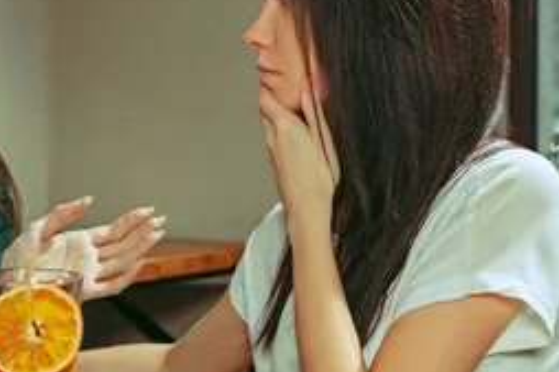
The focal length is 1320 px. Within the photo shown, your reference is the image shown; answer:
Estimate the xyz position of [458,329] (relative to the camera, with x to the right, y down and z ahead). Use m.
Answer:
(0.16, 0.12, 1.17)

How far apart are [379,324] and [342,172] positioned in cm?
17

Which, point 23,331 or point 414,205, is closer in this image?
point 23,331

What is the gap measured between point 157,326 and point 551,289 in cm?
203

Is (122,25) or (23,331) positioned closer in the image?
(23,331)

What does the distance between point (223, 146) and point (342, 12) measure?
215 cm

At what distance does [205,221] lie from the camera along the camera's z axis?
11.3 feet

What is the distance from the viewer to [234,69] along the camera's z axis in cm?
339

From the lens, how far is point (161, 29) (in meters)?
3.52

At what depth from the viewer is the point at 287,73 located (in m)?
1.34

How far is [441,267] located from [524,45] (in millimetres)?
2225

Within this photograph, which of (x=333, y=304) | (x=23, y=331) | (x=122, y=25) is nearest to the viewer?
(x=23, y=331)

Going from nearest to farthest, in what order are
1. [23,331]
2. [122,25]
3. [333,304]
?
[23,331], [333,304], [122,25]

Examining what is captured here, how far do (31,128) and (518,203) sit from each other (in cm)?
261

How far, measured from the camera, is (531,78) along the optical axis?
131 inches

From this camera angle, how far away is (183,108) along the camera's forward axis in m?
3.50

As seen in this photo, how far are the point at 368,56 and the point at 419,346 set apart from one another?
12.0 inches

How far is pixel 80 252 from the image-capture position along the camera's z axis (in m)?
1.35

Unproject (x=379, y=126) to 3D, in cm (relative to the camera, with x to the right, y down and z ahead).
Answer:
(10, -6, 131)

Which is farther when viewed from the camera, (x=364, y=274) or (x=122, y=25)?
(x=122, y=25)

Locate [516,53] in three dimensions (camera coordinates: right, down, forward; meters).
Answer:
(0.59, -0.33, 3.35)

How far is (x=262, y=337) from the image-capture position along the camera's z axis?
1.36 meters

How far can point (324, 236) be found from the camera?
4.02 feet
